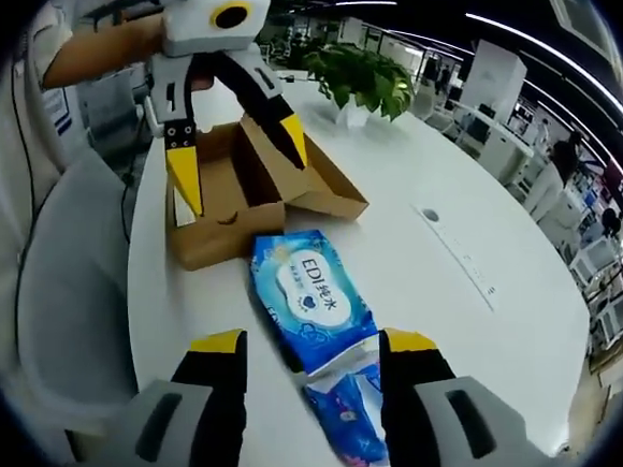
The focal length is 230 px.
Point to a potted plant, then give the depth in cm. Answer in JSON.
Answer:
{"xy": [360, 76], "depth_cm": 53.3}

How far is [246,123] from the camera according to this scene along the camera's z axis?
454mm

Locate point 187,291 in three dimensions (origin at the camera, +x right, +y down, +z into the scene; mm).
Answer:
(-175, 82, 278)

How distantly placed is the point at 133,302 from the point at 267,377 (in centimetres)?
22.3

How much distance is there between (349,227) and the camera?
1.299ft

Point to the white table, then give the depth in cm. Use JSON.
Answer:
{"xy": [451, 205], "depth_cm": 49.4}

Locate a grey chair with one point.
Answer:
(64, 302)

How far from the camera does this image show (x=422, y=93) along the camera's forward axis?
12.927ft

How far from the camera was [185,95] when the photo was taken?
0.12 meters

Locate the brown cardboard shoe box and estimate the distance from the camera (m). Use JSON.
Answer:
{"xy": [236, 194], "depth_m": 0.413}

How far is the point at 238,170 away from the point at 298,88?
84.3 cm

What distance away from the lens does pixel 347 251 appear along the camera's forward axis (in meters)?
0.36

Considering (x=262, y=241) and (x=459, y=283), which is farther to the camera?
(x=459, y=283)

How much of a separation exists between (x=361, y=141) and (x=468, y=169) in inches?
17.38

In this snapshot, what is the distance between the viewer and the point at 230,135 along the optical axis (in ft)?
1.49

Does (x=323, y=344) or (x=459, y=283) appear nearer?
(x=323, y=344)

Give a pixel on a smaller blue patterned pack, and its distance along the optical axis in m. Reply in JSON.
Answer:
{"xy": [352, 420], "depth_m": 0.158}

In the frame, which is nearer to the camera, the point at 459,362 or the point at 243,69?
the point at 243,69

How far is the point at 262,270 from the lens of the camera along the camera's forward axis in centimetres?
27.7

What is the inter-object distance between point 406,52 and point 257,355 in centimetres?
687.1

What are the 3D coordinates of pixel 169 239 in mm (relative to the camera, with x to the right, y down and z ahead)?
(-240, 11, 328)

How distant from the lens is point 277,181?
316mm
